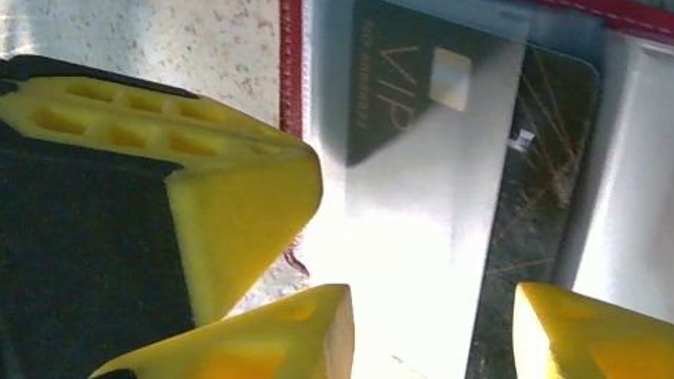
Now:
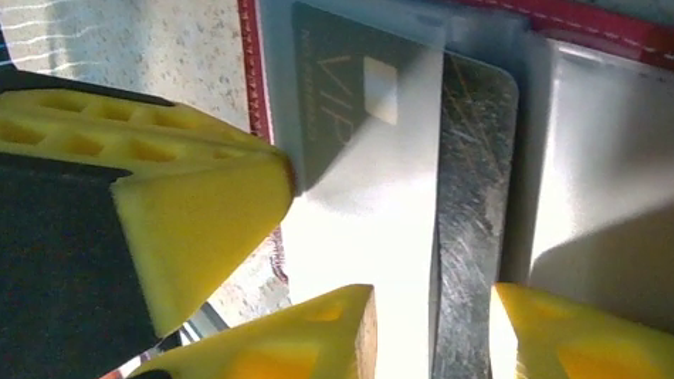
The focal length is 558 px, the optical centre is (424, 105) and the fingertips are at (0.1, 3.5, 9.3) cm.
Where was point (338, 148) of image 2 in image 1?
[392, 133]
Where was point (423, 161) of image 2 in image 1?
[490, 144]
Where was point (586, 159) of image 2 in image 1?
[658, 145]
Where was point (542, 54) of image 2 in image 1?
[619, 50]
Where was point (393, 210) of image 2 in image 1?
[448, 191]
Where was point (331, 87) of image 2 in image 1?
[392, 75]
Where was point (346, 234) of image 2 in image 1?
[390, 215]
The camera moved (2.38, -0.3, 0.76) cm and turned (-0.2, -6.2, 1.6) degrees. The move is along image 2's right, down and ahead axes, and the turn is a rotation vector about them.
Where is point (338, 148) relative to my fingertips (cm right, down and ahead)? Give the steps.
Match in image 1: (392, 133)
Lens distortion: small
Corrected for the turn = (392, 133) rotated by (0.2, 6.2, -1.6) degrees = (453, 131)
Shift in x = 453 - 338 = 115 px
Pixels from centre = 453 - 424 = 29 px
Depth = (focal length * move right - pixels from centre * move ahead) / shift = (558 * 2.38 - 29 * 0.76) / 115 = (1328.04 - 22.04) / 115 = 1306 / 115 = 11.4 cm
Right of the camera = (x - centre x) * depth / focal length = (338 - 424) * 11.4 / 558 = -1.8 cm
Down from the camera = (y - centre y) * depth / focal length = (148 - 105) * 11.4 / 558 = 0.9 cm
From the fingertips = (right, down, depth) - fingertips = (-1.8, 0.9, 11.4) - (0.1, 3.5, 9.3) = (-1.9, -2.6, 2.1) cm
Between the fingers? no
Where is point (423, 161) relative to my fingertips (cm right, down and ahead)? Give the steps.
Match in image 1: (490, 144)
Lens distortion: small
Corrected for the turn = (490, 144) rotated by (0.2, 6.2, -1.6) degrees = (553, 140)
Shift in x = 553 - 423 = 130 px
Pixels from centre = 553 - 424 = 129 px
Depth = (focal length * move right - pixels from centre * move ahead) / shift = (558 * 2.38 - 129 * 0.76) / 130 = (1328.04 - 98.04) / 130 = 1230 / 130 = 9.5 cm
Right of the camera = (x - centre x) * depth / focal length = (423 - 424) * 9.5 / 558 = 0.0 cm
Down from the camera = (y - centre y) * depth / focal length = (161 - 105) * 9.5 / 558 = 1.0 cm
From the fingertips = (right, down, depth) - fingertips = (0.0, 1.0, 9.5) - (0.1, 3.5, 9.3) = (-0.1, -2.5, 0.2) cm
Between the fingers? no
